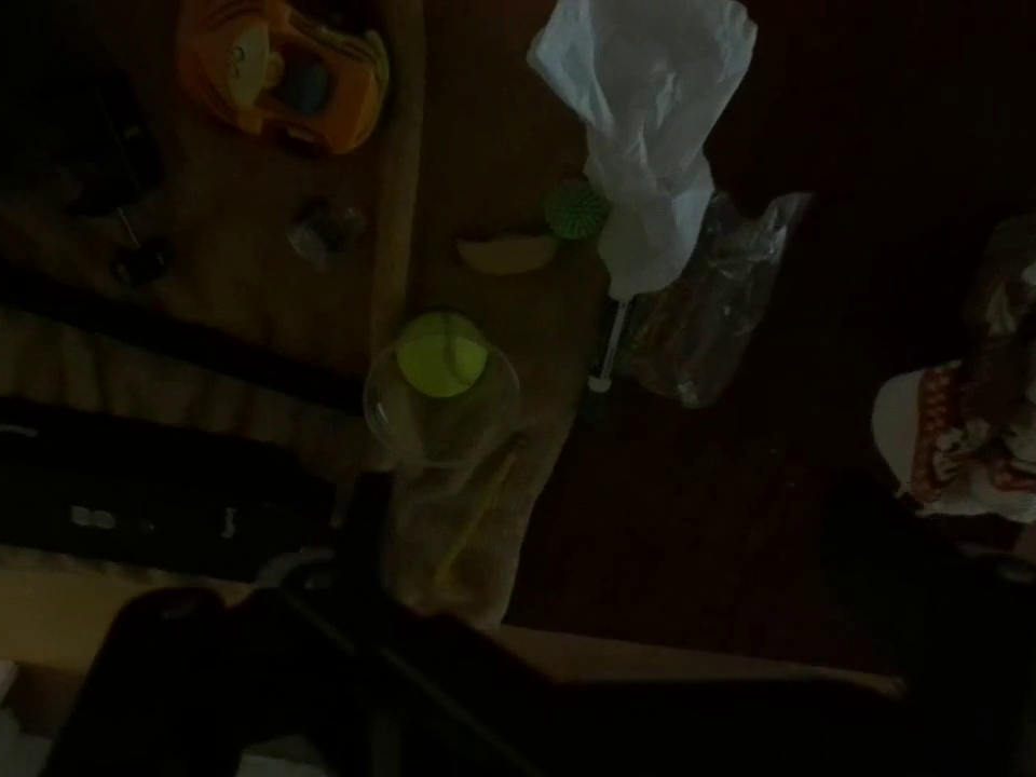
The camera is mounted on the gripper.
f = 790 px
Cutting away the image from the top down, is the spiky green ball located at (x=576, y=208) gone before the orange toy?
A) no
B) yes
A
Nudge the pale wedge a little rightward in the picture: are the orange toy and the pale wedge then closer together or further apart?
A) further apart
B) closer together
A
